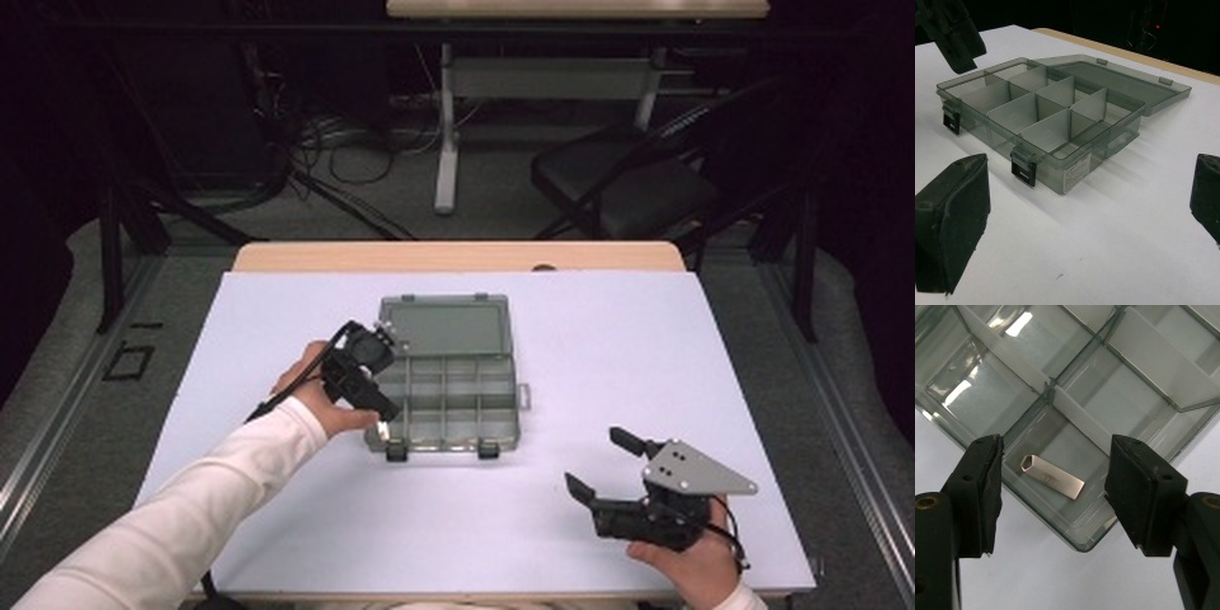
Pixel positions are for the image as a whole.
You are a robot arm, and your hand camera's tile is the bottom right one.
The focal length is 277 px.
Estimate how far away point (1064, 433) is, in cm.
16.6
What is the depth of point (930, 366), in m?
0.16
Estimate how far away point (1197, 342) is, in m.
0.16
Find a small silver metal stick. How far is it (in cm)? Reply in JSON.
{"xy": [1052, 477], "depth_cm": 16.5}
